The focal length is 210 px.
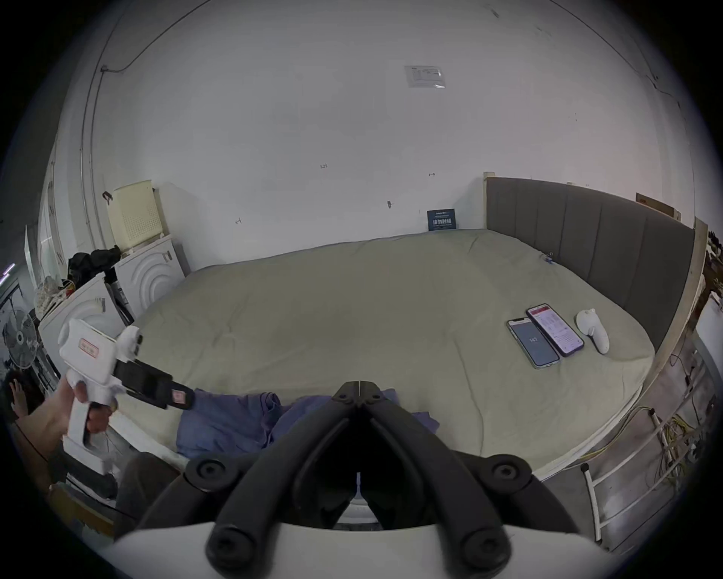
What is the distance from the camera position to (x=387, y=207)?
3.864 ft

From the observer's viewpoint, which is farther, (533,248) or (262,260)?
(262,260)

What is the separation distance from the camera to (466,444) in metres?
0.23

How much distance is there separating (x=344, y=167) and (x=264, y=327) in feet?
3.17

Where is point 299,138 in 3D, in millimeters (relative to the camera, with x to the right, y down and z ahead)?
(-356, -860, 990)

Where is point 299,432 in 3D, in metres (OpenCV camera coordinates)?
(-0.022, 0.051, 0.064)

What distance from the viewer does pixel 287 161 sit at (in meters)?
1.05

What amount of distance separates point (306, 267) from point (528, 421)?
3.001ft

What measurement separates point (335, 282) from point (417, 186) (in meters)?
0.80

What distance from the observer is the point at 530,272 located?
0.55 m

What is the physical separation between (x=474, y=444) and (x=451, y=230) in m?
1.12

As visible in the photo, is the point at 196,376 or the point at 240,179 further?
the point at 240,179

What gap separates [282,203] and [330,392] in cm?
116.0

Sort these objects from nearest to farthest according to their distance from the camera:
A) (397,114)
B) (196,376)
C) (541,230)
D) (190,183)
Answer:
(196,376) → (541,230) → (397,114) → (190,183)

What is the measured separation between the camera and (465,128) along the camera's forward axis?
92.7cm

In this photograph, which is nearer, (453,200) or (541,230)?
(541,230)

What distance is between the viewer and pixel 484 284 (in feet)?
1.85

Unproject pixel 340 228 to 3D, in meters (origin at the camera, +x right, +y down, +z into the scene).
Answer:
(-0.126, -0.363, 1.241)

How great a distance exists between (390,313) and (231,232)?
1.28 m

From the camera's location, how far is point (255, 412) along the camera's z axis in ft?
0.90

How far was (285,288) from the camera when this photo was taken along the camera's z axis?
0.75 meters

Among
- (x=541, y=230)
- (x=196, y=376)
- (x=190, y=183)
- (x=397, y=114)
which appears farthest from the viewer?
(x=190, y=183)

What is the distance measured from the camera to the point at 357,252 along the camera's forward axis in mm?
1003
